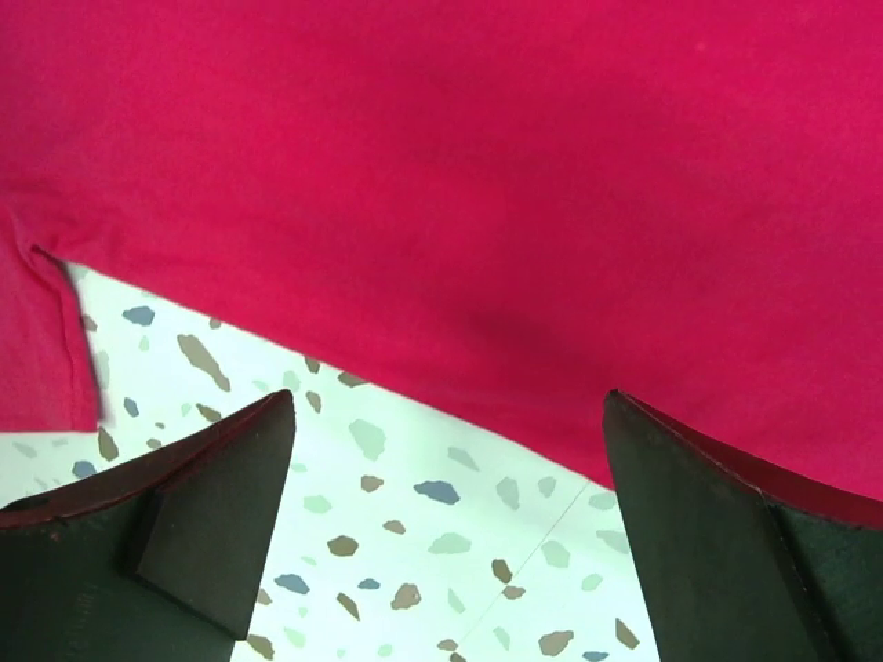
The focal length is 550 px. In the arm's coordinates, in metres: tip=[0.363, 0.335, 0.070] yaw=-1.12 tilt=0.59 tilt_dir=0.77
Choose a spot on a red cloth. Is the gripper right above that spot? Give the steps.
Red cloth: at (511, 210)
Spot straight below the gripper: (480, 342)
Error right in the image ≈ 0.010 m
Error up in the image ≈ 0.048 m
Image right, in the arm's axes = (cos(yaw), sin(yaw)) = (cos(-1.12), sin(-1.12)) = (0.436, -0.900)
Image up, in the arm's axes = (-sin(yaw), cos(yaw)) = (0.900, 0.436)
Move = error right × image right + error up × image up = 0.010 × (0.436, -0.900) + 0.048 × (0.900, 0.436) = (0.048, 0.012) m
Goal = tip + move = (0.363, 0.335) + (0.048, 0.012) = (0.411, 0.347) m
Length of the move = √(0.048² + 0.012²) = 0.049 m
Lined up (within 0.02 m)? 0.049 ≥ 0.02, so no
